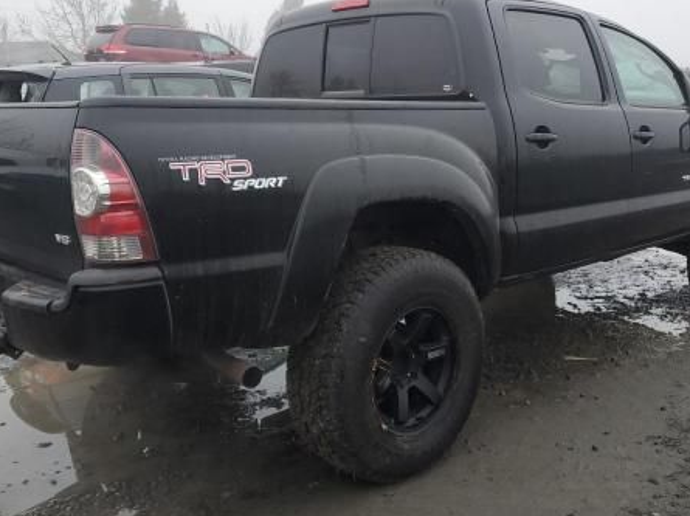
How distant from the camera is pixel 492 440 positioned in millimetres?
3033

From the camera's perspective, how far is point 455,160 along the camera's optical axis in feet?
9.09

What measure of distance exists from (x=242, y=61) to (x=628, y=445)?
12.1 meters

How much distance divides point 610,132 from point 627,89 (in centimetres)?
46

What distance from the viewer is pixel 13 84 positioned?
6508 millimetres

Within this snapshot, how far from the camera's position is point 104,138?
77.5 inches

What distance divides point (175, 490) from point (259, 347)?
716mm

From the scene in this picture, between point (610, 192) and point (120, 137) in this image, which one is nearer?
point (120, 137)

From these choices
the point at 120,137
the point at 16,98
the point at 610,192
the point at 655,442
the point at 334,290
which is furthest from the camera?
the point at 16,98

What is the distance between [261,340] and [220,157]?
2.03 ft

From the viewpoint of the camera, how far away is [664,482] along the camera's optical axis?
8.84 ft

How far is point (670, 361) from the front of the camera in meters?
3.88

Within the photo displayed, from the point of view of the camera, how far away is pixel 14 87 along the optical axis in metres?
6.63

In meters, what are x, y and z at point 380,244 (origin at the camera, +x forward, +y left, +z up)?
(2.84, -0.14, 0.06)

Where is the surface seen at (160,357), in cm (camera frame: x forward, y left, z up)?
(226, 58, -31)

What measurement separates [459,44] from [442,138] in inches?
21.1

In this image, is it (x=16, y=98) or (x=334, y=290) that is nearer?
(x=334, y=290)

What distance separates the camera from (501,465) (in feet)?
9.29

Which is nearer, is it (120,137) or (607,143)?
(120,137)

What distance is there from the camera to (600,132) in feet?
11.4

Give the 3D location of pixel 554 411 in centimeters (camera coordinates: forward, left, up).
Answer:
(331, -97, -71)

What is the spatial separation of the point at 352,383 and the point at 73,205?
1.07m

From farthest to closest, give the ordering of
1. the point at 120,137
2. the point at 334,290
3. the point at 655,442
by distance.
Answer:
the point at 655,442, the point at 334,290, the point at 120,137
